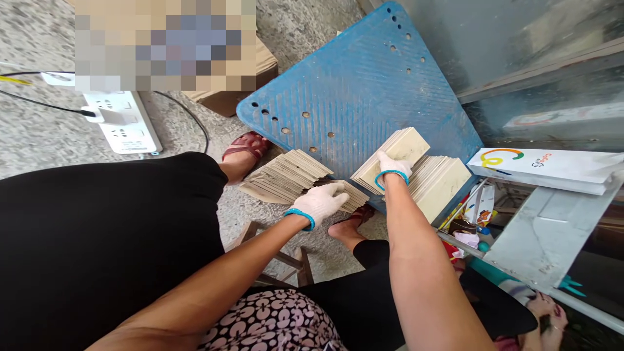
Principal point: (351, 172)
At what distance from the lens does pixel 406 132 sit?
0.460m

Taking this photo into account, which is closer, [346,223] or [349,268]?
[346,223]

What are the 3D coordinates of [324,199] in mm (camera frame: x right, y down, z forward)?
(-49, 66, 297)

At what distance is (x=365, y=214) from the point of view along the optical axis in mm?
691

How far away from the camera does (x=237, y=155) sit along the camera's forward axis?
0.468 metres

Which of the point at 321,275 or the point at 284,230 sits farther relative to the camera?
the point at 321,275

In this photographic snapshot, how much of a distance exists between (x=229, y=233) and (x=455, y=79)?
102.1 cm

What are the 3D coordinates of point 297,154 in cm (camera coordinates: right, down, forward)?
(-11.6, -5.1, 35.9)

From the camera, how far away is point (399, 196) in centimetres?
30.3

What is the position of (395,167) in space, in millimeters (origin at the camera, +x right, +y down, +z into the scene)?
(103, -14, 373)

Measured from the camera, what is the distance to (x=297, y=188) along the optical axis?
0.384 meters

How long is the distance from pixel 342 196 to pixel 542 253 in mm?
605

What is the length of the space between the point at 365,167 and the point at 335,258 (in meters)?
0.616

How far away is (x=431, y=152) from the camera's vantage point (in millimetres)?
590

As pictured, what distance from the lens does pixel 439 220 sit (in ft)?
2.290

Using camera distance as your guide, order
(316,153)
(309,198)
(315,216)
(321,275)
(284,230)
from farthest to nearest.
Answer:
1. (321,275)
2. (316,153)
3. (309,198)
4. (315,216)
5. (284,230)

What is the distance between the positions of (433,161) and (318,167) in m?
0.362

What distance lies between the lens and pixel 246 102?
339 mm

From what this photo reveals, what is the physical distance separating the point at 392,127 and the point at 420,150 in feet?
0.408

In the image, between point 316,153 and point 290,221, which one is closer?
point 290,221

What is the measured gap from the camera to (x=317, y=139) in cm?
41.2

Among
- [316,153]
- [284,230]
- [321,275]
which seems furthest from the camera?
[321,275]

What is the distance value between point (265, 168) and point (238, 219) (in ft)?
1.180
